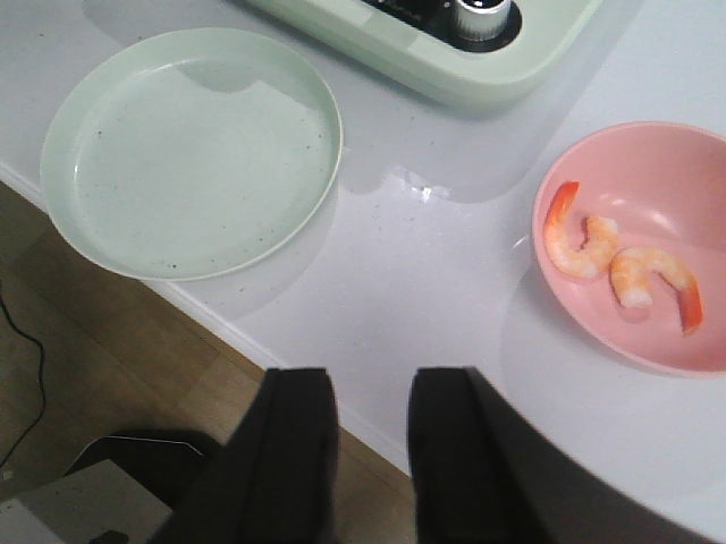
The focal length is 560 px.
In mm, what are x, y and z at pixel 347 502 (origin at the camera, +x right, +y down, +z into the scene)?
(-21, 439, 1011)

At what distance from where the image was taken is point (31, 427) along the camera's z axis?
42.10 inches

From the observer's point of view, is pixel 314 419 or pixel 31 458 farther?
pixel 31 458

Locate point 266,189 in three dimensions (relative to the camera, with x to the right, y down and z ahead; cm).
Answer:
(-5.9, -4.3, 35.0)

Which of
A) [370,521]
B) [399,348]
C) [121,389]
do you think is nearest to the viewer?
[399,348]

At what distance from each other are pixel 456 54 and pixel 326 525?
29.2 centimetres

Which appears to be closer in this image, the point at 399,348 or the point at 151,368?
the point at 399,348

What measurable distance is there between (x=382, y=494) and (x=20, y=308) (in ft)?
2.701

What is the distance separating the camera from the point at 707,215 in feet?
1.027

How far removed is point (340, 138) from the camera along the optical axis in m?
0.342

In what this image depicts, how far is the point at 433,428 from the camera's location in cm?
9.1

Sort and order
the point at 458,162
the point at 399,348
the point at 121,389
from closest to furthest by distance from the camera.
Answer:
1. the point at 399,348
2. the point at 458,162
3. the point at 121,389

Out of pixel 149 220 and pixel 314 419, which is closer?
pixel 314 419

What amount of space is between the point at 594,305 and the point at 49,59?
40.3cm

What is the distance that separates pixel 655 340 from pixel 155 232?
29.0 cm

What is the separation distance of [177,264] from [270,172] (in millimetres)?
81

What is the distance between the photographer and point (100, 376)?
1.101 metres

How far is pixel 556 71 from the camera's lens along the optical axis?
386 millimetres

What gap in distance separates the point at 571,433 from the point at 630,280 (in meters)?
0.089

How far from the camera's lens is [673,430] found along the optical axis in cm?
29.3

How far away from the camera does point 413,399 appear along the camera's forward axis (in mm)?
101

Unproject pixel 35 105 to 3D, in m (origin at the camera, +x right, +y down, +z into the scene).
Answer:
(-0.224, -0.106, 0.390)

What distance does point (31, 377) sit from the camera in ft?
3.633
